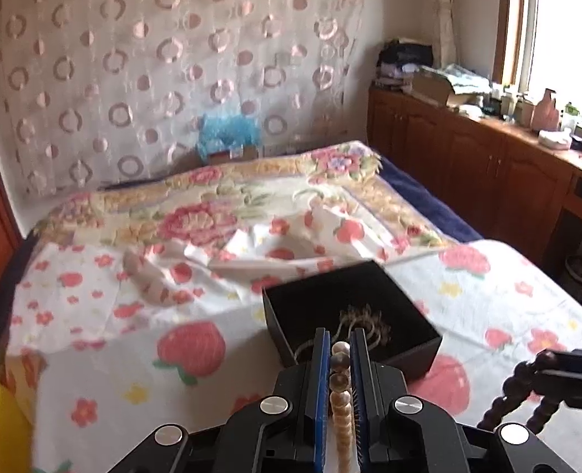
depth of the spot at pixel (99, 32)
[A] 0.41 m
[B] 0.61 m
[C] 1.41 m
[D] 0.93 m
C
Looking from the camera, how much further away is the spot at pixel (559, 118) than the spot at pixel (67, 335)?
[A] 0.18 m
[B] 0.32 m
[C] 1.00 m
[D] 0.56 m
D
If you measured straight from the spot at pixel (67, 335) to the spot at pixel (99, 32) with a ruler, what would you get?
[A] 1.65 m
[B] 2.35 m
A
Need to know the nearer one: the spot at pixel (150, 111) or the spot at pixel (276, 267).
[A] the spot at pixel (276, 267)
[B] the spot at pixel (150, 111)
A
